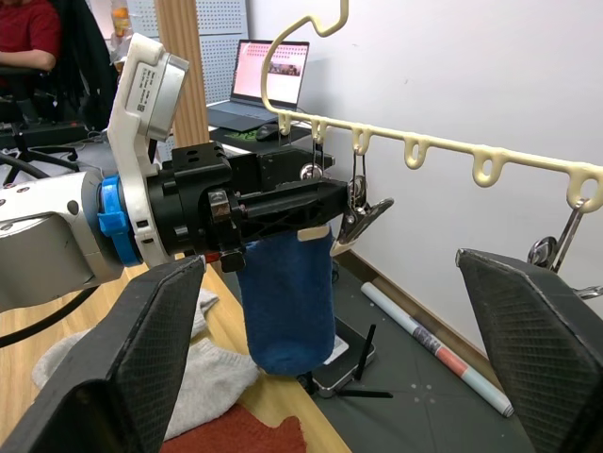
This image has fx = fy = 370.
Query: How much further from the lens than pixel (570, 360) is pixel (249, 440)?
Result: approximately 8.9 inches
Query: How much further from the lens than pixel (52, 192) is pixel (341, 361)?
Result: approximately 32.8 inches
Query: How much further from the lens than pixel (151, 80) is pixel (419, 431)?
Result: approximately 29.3 inches
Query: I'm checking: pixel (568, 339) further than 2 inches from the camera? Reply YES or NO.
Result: YES
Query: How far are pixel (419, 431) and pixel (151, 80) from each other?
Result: approximately 40.3 inches
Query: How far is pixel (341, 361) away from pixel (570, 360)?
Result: approximately 40.3 inches
